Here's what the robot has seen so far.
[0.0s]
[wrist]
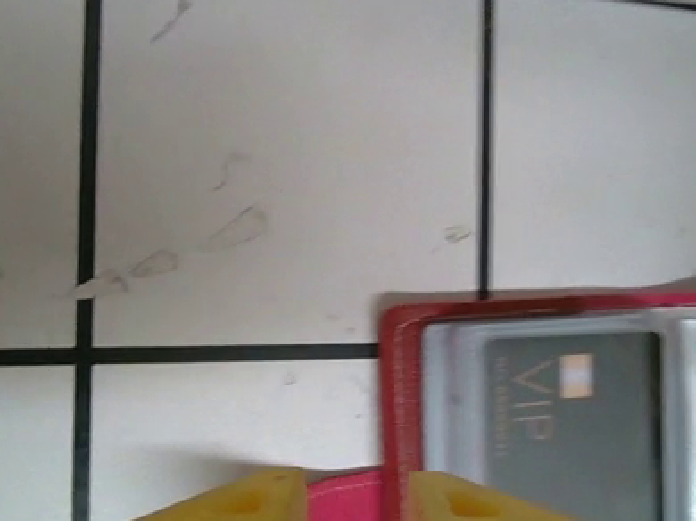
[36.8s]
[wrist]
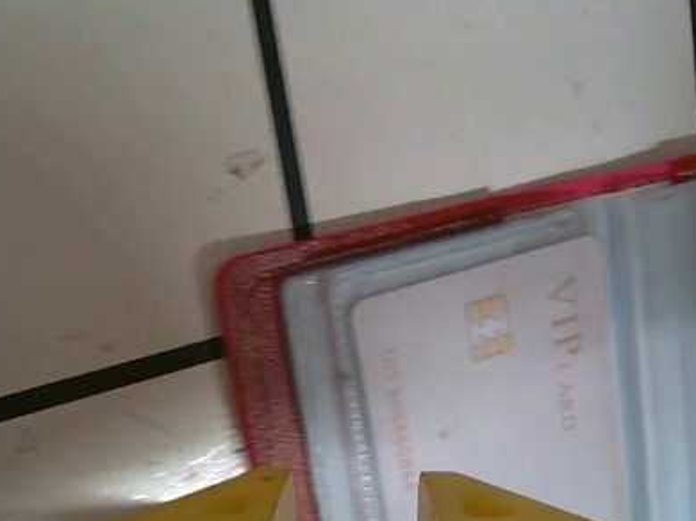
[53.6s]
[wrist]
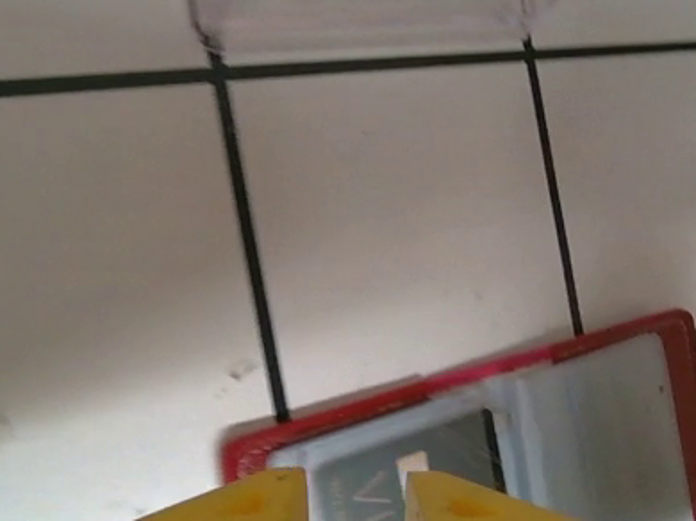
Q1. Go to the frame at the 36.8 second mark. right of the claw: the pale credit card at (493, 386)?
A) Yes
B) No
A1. A) Yes

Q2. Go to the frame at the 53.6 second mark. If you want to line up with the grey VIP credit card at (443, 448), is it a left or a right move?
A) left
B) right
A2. B) right

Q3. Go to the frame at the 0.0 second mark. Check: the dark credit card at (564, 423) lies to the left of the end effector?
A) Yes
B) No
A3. B) No

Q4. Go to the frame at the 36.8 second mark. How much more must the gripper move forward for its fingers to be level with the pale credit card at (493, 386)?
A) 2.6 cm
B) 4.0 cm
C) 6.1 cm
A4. B) 4.0 cm

